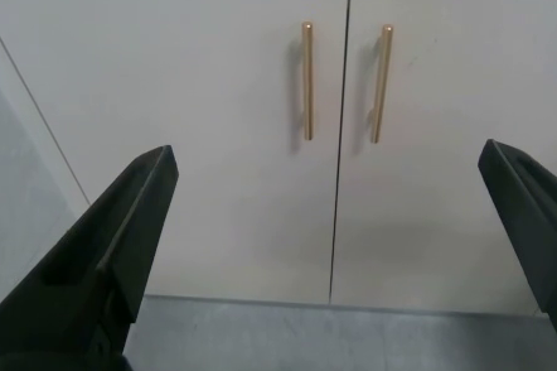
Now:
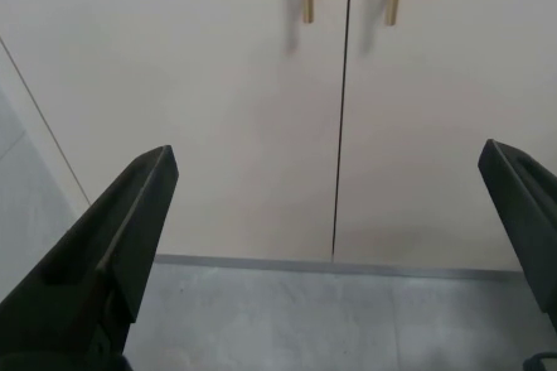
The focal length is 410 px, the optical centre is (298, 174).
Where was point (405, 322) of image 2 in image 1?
[394, 355]
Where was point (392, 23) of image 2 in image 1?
[377, 137]
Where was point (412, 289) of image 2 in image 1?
[402, 324]
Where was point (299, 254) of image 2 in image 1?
[300, 297]
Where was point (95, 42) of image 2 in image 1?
[130, 141]
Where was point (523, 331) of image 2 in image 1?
[500, 364]
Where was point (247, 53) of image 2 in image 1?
[257, 151]
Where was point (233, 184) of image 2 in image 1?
[243, 244]
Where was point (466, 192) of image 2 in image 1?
[445, 252]
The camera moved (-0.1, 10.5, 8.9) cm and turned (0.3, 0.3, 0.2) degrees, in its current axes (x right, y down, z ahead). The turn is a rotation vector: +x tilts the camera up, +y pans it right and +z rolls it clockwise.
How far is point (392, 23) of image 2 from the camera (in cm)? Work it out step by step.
Match in image 1: (377, 137)
Lens distortion: small
Corrected for the turn = (377, 137) rotated by (-0.3, -0.3, -0.2) degrees = (375, 139)
Shift in y = 139 - 23 = 116 px
Pixels from centre = 139 - 174 = -35 px
Depth = (focal length · move down - pixels from centre · move ahead) / shift = (410 · 10.5 - (-35) · 8.9) / 116 = (4305 - (-311.5)) / 116 = 4616.5 / 116 = 39.8 cm
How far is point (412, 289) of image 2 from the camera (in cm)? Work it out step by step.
Match in image 1: (402, 324)
Lens distortion: small
Corrected for the turn = (402, 324) rotated by (-0.3, -0.3, -0.2) degrees = (400, 326)
Shift in y = 326 - 289 = 37 px
Pixels from centre = 326 - 174 = 152 px
Depth = (focal length · move down - pixels from centre · move ahead) / shift = (410 · 10.5 - 152 · 8.9) / 37 = (4305 - 1352.8) / 37 = 2952.2 / 37 = 79.8 cm
